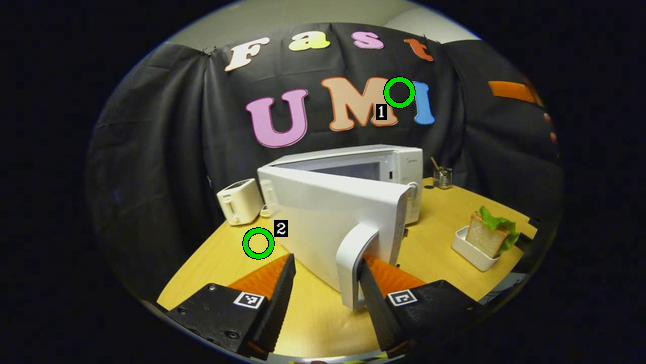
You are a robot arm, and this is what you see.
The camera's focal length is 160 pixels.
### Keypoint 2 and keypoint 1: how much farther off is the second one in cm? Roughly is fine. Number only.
20

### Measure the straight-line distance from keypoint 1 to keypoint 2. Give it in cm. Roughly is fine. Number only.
96

